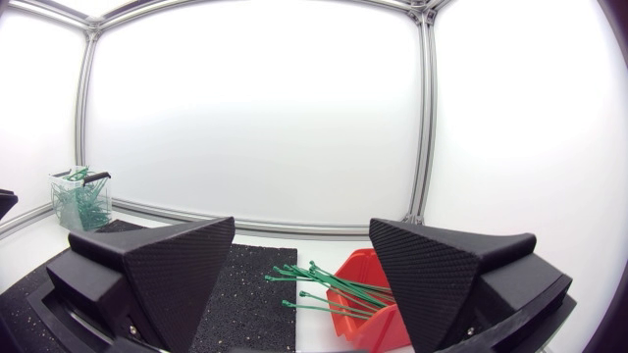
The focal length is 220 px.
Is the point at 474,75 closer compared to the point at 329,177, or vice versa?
the point at 474,75

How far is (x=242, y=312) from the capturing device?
0.304 metres

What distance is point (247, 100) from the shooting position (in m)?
0.610

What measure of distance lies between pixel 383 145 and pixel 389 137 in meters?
0.031

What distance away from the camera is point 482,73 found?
0.360m

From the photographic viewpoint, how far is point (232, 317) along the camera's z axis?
288 mm

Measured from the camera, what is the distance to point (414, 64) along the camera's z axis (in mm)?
600

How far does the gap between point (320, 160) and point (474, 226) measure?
45.5 centimetres

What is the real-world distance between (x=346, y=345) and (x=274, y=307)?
141mm

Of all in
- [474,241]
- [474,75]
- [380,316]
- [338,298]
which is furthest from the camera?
[474,75]

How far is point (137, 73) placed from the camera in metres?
0.575

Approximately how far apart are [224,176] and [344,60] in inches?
19.61

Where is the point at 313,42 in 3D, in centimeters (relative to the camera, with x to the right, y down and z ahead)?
(2.5, -36.1, 58.6)

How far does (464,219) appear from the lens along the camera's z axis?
1.414 ft

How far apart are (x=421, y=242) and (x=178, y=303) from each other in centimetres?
8.1

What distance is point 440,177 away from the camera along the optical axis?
55.7cm

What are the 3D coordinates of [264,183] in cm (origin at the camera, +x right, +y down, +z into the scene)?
(-11.9, 5.5, 65.0)

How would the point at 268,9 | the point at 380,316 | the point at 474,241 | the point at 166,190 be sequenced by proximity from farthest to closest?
the point at 166,190, the point at 268,9, the point at 380,316, the point at 474,241

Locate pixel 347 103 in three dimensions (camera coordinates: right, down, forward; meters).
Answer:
(0.123, -0.178, 0.619)

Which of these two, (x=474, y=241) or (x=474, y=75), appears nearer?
(x=474, y=241)

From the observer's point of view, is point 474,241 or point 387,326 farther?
point 387,326

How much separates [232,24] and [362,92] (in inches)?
18.02

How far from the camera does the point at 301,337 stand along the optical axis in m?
0.272
